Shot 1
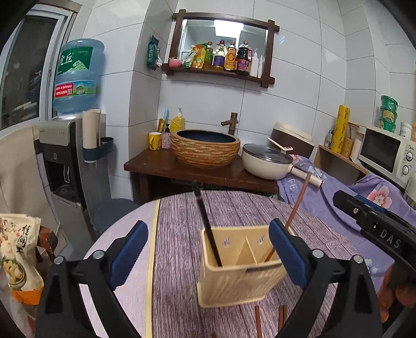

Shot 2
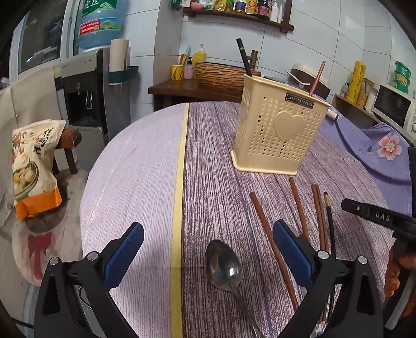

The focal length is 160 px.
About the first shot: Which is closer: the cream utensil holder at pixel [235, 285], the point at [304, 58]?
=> the cream utensil holder at pixel [235, 285]
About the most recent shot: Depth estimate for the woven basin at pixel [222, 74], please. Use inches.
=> 27.3 inches
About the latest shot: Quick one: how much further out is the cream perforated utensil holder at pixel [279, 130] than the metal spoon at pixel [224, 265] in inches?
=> 3.6 inches
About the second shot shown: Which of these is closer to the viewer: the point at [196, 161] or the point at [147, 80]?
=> the point at [196, 161]
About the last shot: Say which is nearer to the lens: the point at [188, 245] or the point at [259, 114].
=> the point at [188, 245]
